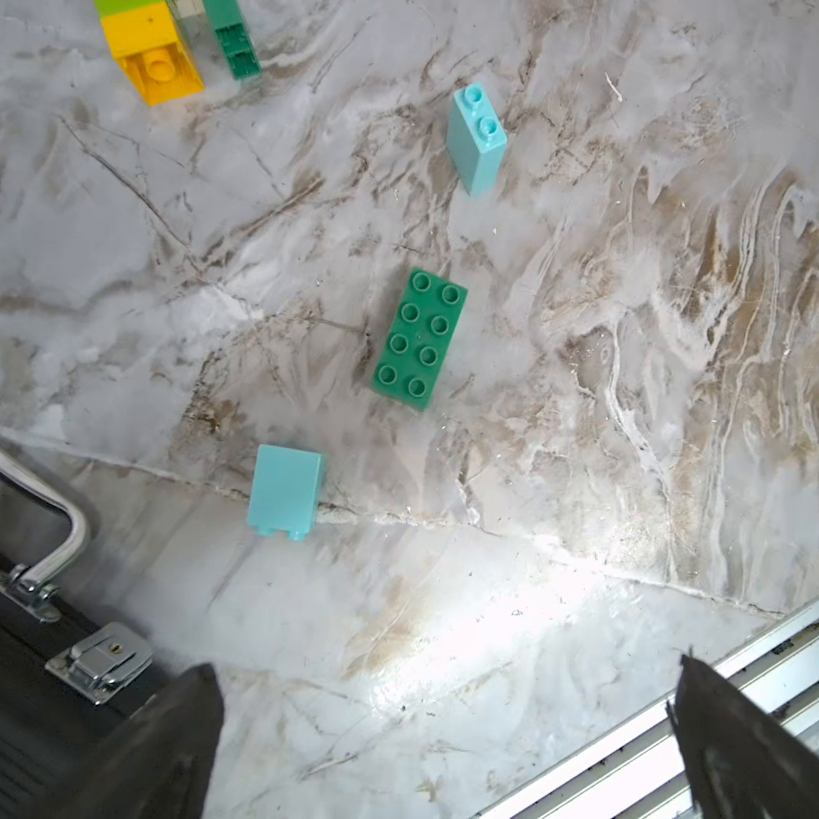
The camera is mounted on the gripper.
<question>With y measured downward from the top of the image, whose center has the higher y number, the small dark green brick near (415, 345) or the little light-blue brick near (475, 134)?
[a] the small dark green brick [b] the little light-blue brick</question>
<answer>[a] the small dark green brick</answer>
<question>Working up from the photo's lower edge, would the little light-blue brick near (475, 134) be met sooner than the small dark green brick near (415, 345)?
[a] no [b] yes</question>
<answer>[a] no</answer>
<question>Should a rope on the yellow brick near (147, 46) be pulled leftwards to centre it in the frame?
[a] yes [b] no</question>
<answer>[b] no</answer>
<question>Going straight to the small dark green brick near (415, 345) from the yellow brick near (147, 46), does the wrist move toward the image's right or left side?
[a] left [b] right</question>
<answer>[b] right</answer>
